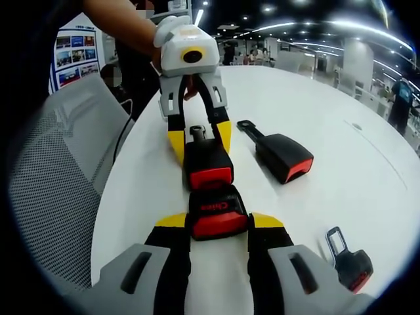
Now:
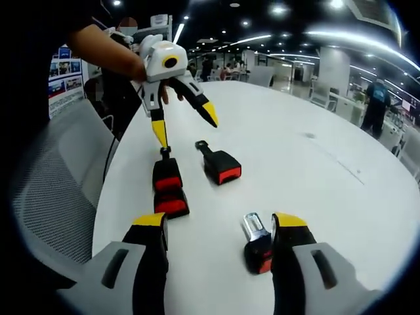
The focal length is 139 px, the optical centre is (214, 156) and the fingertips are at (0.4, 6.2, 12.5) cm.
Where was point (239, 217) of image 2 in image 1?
[315, 232]
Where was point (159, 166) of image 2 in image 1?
[193, 150]
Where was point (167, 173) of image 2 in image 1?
[209, 161]
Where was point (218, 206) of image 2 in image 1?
[285, 213]
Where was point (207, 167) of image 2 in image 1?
[262, 156]
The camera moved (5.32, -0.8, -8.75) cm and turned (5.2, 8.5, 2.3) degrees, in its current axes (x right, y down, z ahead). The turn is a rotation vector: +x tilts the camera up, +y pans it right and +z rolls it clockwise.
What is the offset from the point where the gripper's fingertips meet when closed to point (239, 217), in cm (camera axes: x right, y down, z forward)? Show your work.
Match in image 1: (315, 232)
Lens distortion: too large to triangulate
Depth ≈ 19.1 cm
Right of the camera ≈ 3.8 cm
Down from the camera ≈ 9.2 cm
From the fingertips = (right, down, depth) - fingertips = (3.8, 9.2, 19.1) - (0.4, 6.2, 12.5) = (3.4, 3.0, 6.6) cm
Between the fingers? no
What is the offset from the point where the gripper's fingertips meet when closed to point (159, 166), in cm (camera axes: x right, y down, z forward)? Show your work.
Match in image 1: (193, 150)
Lens distortion: too large to triangulate
Depth ≈ 24.9 cm
Right of the camera ≈ -10.3 cm
Down from the camera ≈ 2.0 cm
From the fingertips = (right, down, depth) - fingertips = (-10.3, 2.0, 24.9) - (0.4, 6.2, 12.5) = (-10.7, -4.2, 12.4) cm
Between the fingers? no
